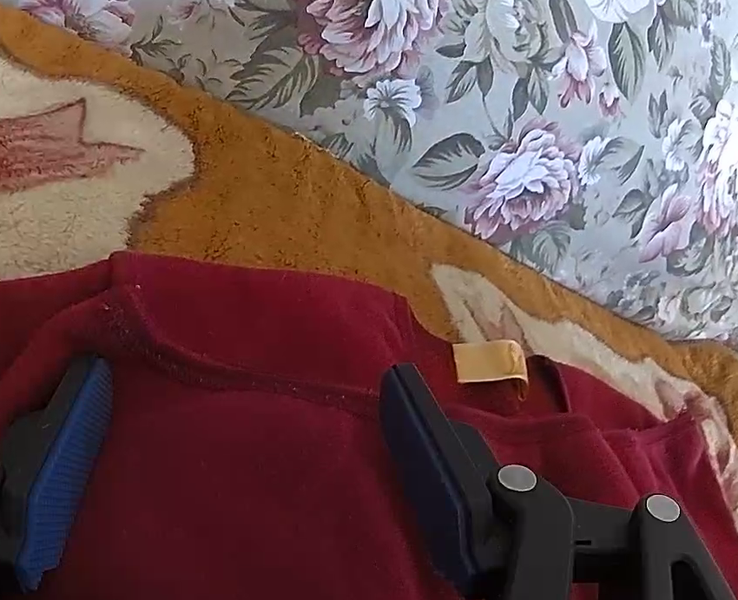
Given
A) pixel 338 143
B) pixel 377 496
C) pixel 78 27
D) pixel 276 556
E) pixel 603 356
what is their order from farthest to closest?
pixel 603 356 → pixel 338 143 → pixel 78 27 → pixel 377 496 → pixel 276 556

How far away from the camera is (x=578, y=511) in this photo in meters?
0.083

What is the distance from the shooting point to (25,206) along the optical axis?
142 mm

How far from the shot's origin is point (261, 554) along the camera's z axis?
0.358 ft

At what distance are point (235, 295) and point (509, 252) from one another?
252mm

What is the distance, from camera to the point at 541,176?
0.335 m

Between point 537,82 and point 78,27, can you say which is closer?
point 78,27

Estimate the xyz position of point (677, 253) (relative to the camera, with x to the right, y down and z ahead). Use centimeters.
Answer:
(27.7, -3.3, 41.7)

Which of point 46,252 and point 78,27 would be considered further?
point 78,27

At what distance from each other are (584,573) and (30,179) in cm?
18.7

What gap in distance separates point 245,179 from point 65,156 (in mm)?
84

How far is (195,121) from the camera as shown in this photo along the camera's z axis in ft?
0.754

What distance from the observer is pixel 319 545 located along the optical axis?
11.7cm

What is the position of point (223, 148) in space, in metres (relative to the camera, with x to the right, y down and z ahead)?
(-0.066, -0.070, 0.232)

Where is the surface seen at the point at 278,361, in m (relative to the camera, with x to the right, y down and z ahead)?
(-0.025, 0.017, 0.149)

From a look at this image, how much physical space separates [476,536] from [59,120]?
19.7 centimetres

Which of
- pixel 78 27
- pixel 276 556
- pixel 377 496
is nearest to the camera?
pixel 276 556

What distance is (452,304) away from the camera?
0.269 meters

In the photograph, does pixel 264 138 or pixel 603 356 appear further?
pixel 603 356

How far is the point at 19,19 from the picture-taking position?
179 millimetres

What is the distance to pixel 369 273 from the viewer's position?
9.71 inches

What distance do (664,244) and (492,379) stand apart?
0.281 metres

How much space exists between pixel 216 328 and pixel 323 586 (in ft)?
0.245
